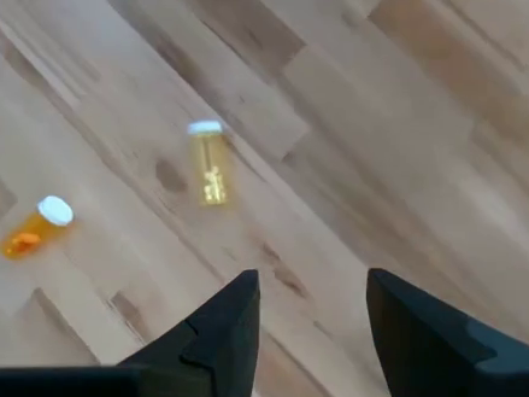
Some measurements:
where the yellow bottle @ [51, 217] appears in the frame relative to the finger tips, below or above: above
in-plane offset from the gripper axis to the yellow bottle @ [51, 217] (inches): left: 7.9, down: 2.2
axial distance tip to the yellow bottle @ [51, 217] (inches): 7.9
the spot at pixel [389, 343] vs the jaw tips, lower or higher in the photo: lower
